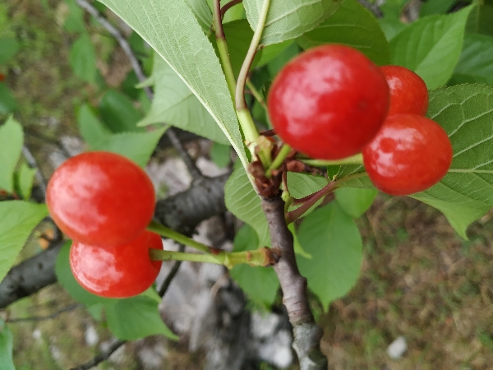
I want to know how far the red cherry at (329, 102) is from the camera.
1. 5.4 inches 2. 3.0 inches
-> 2. 3.0 inches
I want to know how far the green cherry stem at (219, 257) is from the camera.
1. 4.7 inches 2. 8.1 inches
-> 1. 4.7 inches
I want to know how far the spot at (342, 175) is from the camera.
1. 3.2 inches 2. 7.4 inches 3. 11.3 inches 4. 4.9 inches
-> 4. 4.9 inches
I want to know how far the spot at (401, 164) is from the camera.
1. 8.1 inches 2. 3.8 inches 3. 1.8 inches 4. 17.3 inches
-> 2. 3.8 inches
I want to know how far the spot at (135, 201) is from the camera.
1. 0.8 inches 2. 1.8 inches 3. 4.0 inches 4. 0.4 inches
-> 3. 4.0 inches
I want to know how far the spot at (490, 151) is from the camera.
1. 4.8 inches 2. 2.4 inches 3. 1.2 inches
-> 1. 4.8 inches
